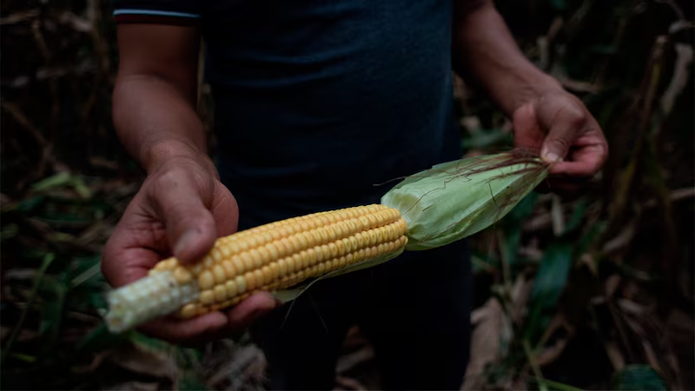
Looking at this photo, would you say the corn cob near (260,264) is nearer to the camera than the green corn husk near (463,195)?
yes

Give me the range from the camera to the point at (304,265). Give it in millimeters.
442 mm

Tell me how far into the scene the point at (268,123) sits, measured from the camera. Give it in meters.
0.589 m

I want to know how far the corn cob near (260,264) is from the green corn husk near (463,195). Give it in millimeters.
216 mm

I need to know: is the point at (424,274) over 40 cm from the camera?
yes

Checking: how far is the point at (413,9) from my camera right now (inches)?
23.1 in

